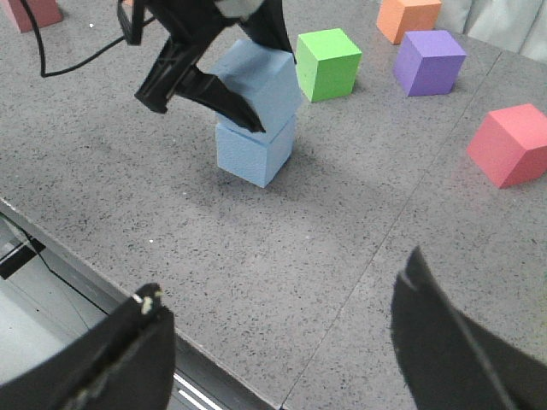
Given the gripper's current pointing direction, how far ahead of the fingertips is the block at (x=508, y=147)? 337 mm
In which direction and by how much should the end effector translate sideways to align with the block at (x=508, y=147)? 242 mm to the right
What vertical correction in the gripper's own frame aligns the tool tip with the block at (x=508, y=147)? 38 mm down
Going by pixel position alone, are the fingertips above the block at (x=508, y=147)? no
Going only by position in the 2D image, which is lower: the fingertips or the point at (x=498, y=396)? the point at (x=498, y=396)
